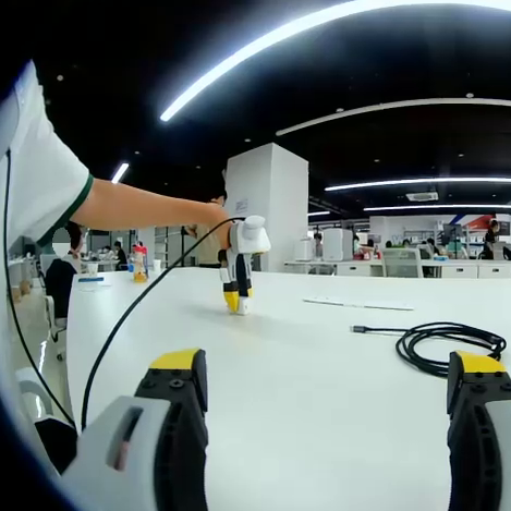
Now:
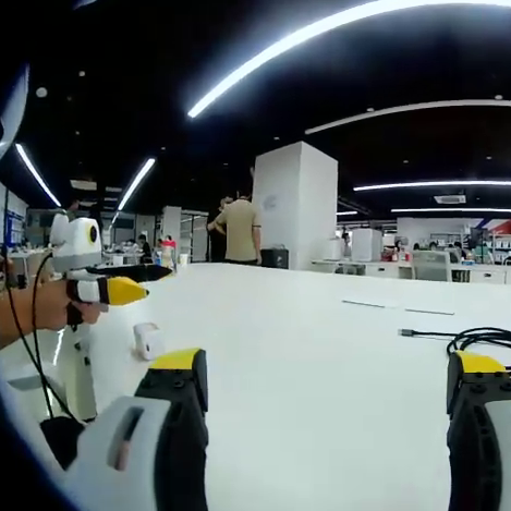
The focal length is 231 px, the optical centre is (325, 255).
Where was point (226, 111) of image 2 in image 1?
[201, 111]
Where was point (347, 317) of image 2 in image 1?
[304, 316]
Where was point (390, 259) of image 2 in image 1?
[362, 258]
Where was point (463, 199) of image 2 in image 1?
[435, 196]
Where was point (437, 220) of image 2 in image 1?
[410, 218]
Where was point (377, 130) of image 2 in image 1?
[348, 130]
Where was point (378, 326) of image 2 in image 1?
[333, 323]
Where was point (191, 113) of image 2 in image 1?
[165, 115]
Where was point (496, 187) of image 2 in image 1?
[469, 184]
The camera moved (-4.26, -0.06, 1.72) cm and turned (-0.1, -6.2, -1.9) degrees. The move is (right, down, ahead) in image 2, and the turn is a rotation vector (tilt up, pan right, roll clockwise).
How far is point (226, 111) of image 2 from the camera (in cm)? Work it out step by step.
Match in image 1: (201, 111)
Lens distortion: too large to triangulate
Estimated depth ≈ 252.4 cm
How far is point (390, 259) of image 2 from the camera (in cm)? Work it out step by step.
Match in image 1: (362, 258)
Lens distortion: small
Corrected for the turn = (362, 258) rotated by (0.1, 6.2, 1.9) degrees = (388, 259)
Disparity in x = 388 − 390 = -2 px, too small to triangulate
Estimated depth ≈ 304.5 cm
